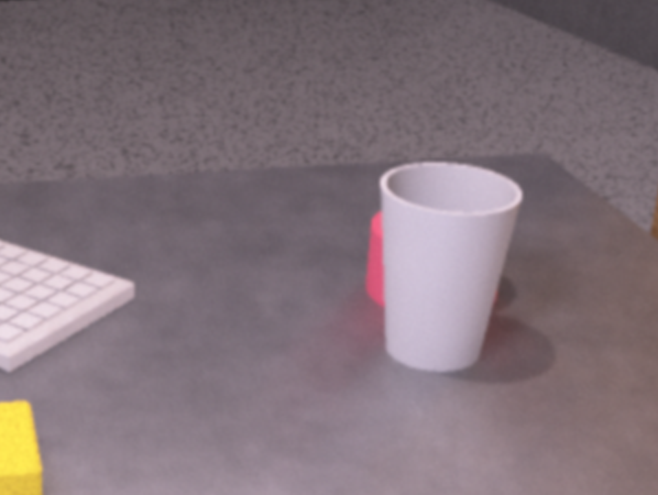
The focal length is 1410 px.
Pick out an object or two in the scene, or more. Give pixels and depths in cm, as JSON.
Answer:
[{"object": "cup", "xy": [443, 260], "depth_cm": 85.9}]

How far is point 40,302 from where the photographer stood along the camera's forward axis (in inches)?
36.18

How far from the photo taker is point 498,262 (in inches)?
34.56

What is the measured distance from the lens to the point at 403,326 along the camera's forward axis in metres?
0.893

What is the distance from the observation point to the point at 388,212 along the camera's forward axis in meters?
0.870
